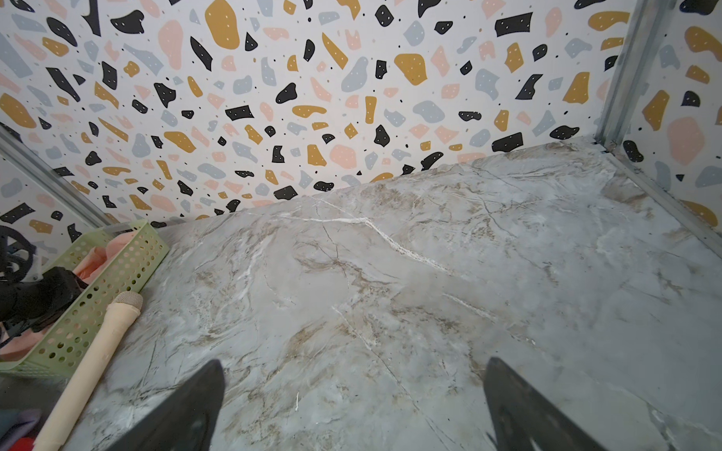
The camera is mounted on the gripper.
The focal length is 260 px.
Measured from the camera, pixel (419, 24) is 0.414 meters away.
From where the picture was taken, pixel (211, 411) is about 0.086 meters away.
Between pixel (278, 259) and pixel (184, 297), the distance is 0.189 meters.
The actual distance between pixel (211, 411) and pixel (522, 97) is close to 0.583 meters.
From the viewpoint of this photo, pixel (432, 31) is 0.420 meters away.
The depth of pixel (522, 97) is 0.476 meters.
